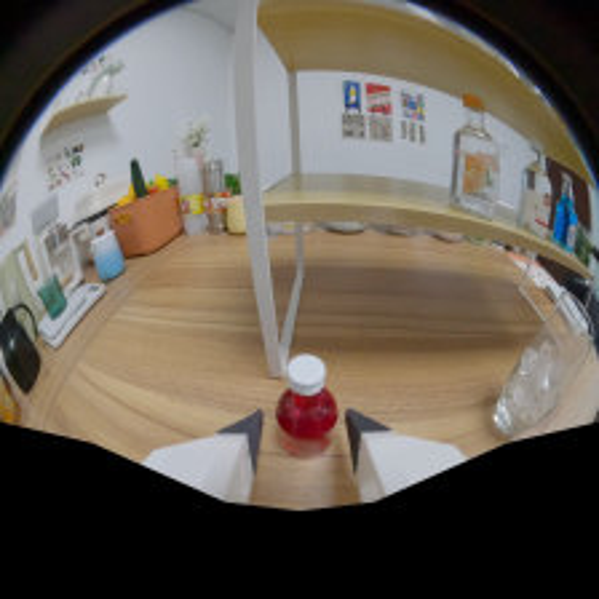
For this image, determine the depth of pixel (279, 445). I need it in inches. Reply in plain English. The camera is separated from pixel (279, 445) by 6.3 inches.
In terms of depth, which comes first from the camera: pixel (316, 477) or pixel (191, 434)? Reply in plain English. Pixel (316, 477) and pixel (191, 434) differ in depth, and the closer of them is pixel (316, 477).
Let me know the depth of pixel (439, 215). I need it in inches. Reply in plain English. Pixel (439, 215) lies at roughly 4.3 inches from the camera.
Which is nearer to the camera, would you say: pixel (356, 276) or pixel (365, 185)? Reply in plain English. Checking pixel (356, 276) against pixel (365, 185), the one with less depth is pixel (365, 185).
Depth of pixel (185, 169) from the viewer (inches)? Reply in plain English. From the viewpoint of this photo, pixel (185, 169) is 18.9 inches away.
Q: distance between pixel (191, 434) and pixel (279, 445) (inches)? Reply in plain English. Taking depth into account, pixel (191, 434) and pixel (279, 445) are 3.1 inches apart.
